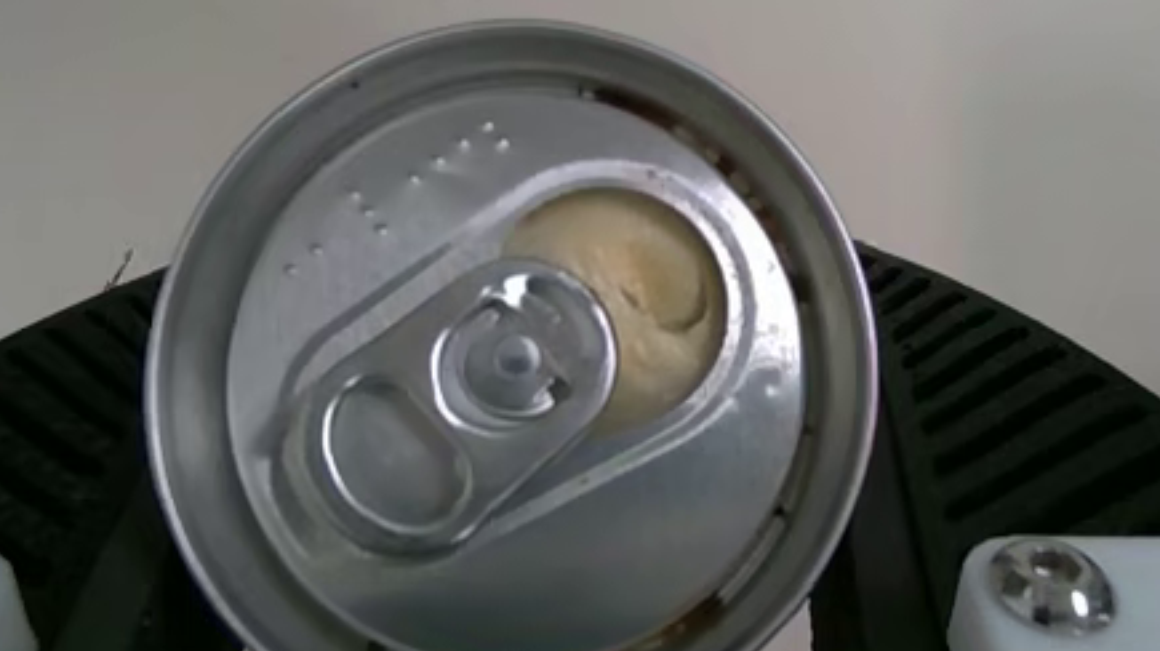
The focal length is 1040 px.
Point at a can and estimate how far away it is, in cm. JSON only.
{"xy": [494, 508], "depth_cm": 8.4}
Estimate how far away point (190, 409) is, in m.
0.09
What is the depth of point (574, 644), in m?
0.08
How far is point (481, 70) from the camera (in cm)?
9.4
